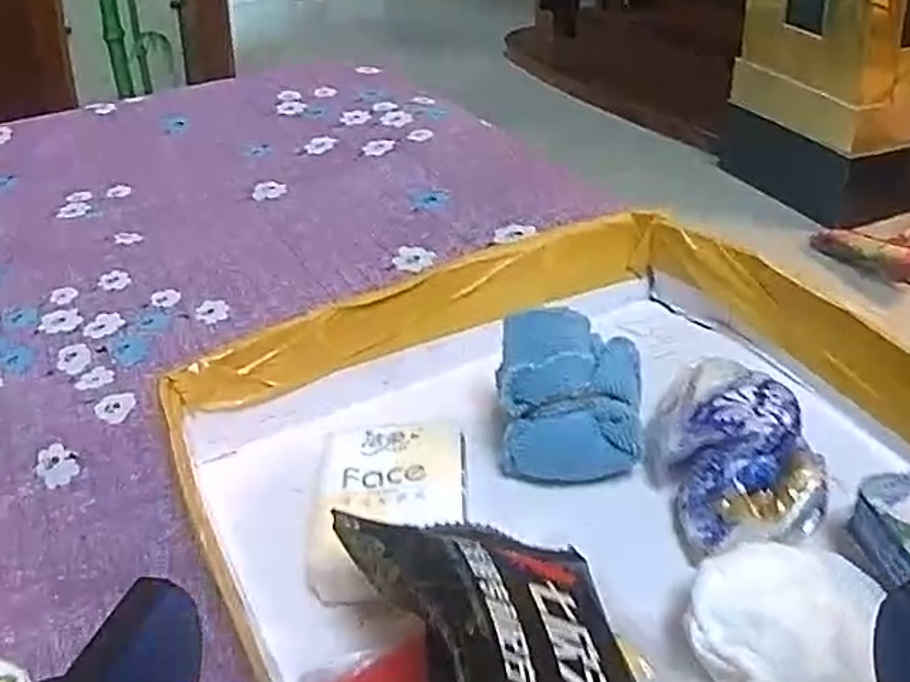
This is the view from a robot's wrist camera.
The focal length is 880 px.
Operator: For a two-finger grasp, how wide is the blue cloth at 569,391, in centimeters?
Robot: roughly 4.8 centimeters
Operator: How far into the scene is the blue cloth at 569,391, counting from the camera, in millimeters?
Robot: The blue cloth at 569,391 sits about 292 millimeters away.
